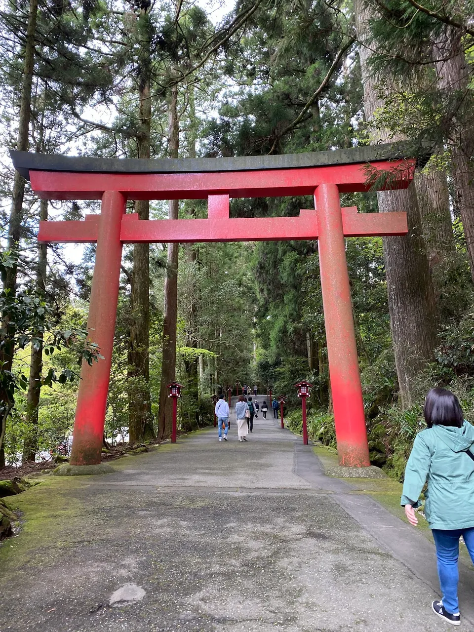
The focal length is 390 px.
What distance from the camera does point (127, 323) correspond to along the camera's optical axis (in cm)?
1066

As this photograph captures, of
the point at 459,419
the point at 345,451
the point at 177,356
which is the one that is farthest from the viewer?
the point at 177,356

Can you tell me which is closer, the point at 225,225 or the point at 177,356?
the point at 225,225

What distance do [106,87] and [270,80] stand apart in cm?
722

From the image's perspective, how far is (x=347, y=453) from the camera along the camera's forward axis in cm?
561

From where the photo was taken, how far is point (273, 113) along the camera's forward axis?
11.7 m

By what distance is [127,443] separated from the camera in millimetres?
10367

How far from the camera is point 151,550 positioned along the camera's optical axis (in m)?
2.80

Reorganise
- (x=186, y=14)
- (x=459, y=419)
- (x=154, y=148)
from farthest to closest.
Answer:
(x=154, y=148) → (x=186, y=14) → (x=459, y=419)

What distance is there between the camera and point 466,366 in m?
5.98

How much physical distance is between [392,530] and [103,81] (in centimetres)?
966

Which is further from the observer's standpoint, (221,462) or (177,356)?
(177,356)

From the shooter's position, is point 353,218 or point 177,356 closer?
point 353,218

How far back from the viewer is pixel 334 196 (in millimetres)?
6398

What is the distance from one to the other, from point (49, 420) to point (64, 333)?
21.1 ft

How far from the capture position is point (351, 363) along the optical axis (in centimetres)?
586

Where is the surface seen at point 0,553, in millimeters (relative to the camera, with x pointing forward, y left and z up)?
(2826, 1727, -1734)

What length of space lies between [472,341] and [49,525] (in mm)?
5800

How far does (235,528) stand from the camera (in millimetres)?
3289

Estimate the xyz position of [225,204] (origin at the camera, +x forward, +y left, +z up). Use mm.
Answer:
(6680, 192, 1932)

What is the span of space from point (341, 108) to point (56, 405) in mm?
12681

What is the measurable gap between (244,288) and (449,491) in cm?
2212

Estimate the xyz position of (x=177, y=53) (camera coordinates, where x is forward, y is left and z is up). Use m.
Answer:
(8.77, 1.34, 5.95)
